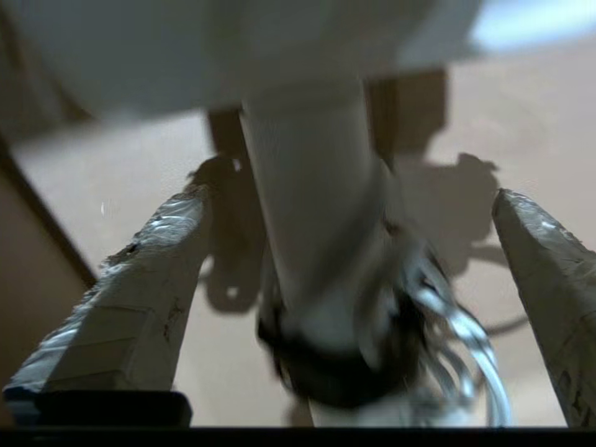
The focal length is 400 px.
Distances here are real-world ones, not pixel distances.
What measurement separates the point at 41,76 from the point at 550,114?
1.575 feet

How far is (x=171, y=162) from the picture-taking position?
400 mm

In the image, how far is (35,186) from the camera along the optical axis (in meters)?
0.406

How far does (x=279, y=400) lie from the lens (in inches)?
22.25

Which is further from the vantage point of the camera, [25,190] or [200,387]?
[200,387]

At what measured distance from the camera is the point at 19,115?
375 mm

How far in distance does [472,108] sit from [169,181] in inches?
12.25

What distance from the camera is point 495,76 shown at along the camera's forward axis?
377mm

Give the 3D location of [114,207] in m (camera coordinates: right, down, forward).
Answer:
(-0.185, -0.016, 0.416)

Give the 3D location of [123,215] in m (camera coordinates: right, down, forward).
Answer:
(-0.178, -0.008, 0.421)

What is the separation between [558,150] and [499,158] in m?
0.062

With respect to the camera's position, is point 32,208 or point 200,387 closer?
point 32,208

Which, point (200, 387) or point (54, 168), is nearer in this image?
point (54, 168)

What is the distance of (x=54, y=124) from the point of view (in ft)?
1.243

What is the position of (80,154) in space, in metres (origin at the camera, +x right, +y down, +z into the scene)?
(-0.206, -0.065, 0.392)

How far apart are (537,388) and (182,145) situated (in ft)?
1.939

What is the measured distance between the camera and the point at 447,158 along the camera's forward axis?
1.355 feet

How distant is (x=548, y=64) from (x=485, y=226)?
177 millimetres

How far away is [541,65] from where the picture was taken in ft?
1.217

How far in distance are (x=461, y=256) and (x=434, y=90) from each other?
0.199 meters

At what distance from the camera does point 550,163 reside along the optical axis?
41.1 cm
